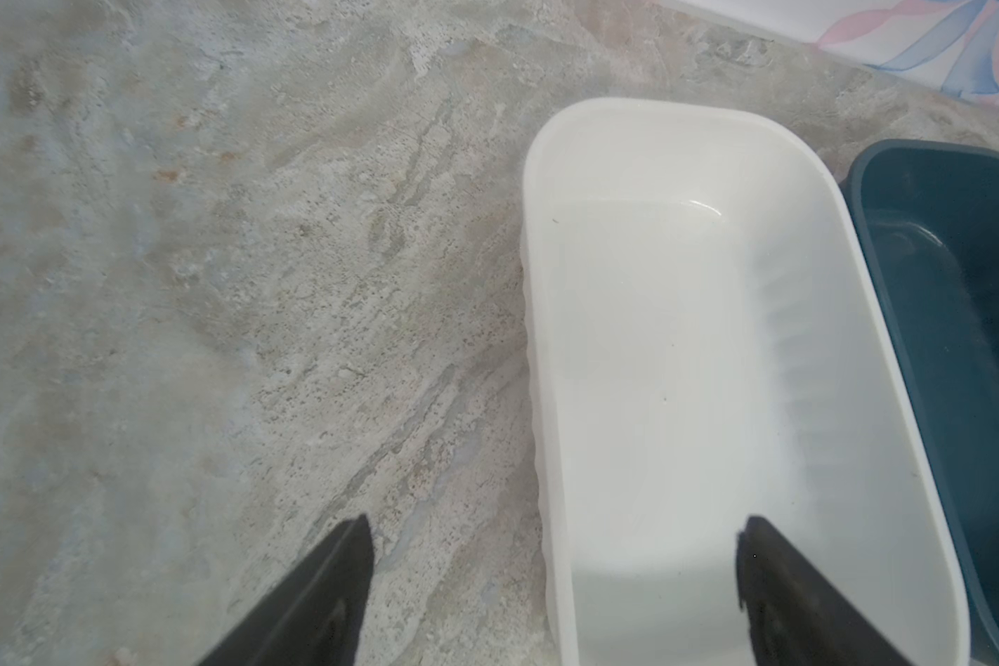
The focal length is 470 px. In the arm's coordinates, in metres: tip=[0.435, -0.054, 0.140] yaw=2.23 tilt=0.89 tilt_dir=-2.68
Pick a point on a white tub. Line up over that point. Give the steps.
White tub: pixel (721, 394)
Spot straight below the gripper: (480, 514)
Error right in the image ≈ 0.122 m
Error up in the image ≈ 0.051 m
Image right, in the arm's axes = (cos(yaw), sin(yaw)) = (cos(2.23), sin(2.23)) = (-0.612, 0.790)
Image up, in the arm's axes = (-sin(yaw), cos(yaw)) = (-0.790, -0.612)
Move = error right * image right + error up * image up = 0.122 * (-0.612, 0.790) + 0.051 * (-0.790, -0.612) = (-0.115, 0.065) m
Goal = tip + move = (0.435, -0.054) + (-0.115, 0.065) = (0.320, 0.011) m
Length of the move = sqrt((-0.115)^2 + 0.065^2) = 0.132 m
Already lined up (within 0.02 m)? 0.132 >= 0.02, so no
